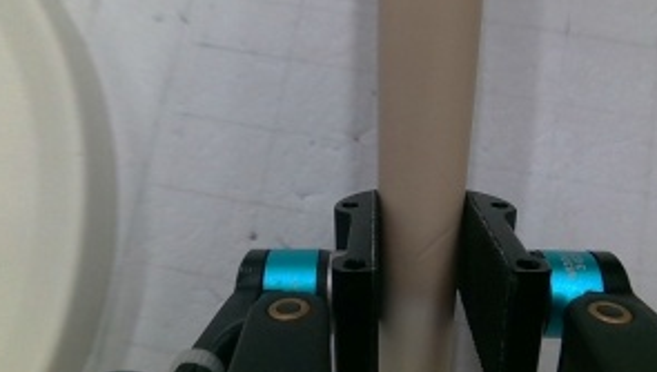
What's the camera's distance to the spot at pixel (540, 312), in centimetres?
6.6cm
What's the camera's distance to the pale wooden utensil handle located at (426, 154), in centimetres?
8.8cm
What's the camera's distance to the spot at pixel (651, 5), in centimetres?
12.2cm
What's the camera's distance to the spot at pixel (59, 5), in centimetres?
14.0cm
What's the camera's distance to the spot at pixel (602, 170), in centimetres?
11.6cm
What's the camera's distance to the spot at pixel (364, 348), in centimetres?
7.5cm
